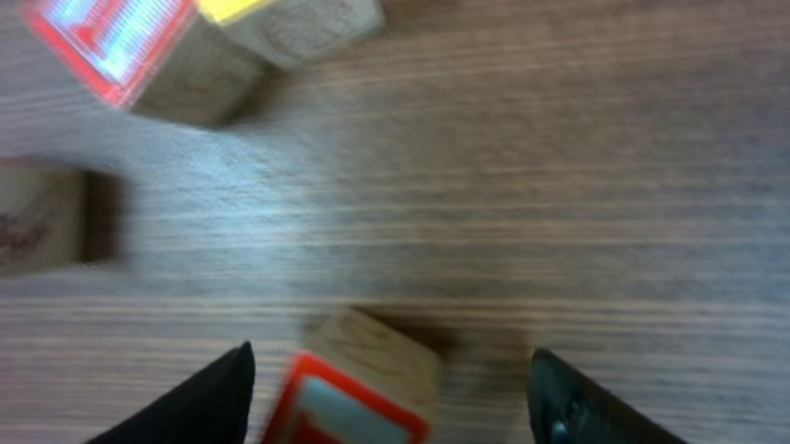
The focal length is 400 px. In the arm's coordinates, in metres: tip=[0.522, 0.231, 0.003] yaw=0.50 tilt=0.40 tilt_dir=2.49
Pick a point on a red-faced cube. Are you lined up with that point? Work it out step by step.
Red-faced cube: pixel (356, 401)
Going straight down, the gripper lands at: (390, 367)
Offset right in the picture ≈ -0.004 m
Offset up in the picture ≈ 0.002 m
Picture right, in the arm's axes = (cos(yaw), sin(yaw)) = (cos(0.50), sin(0.50)) = (0.878, 0.479)
Picture up, in the arm's axes = (-sin(yaw), cos(yaw)) = (-0.479, 0.878)
Move = offset right × picture right + offset up × picture up = -0.004 × (0.878, 0.479) + 0.002 × (-0.479, 0.878) = (-0.004, 0.000) m
New position = tip + move = (0.522, 0.231) + (-0.004, 0.000) = (0.518, 0.231) m
Length of the move = √((-0.004)² + 0.000²) = 0.004 m
Lined up (within 0.02 m)? 0.004 < 0.02, so yes
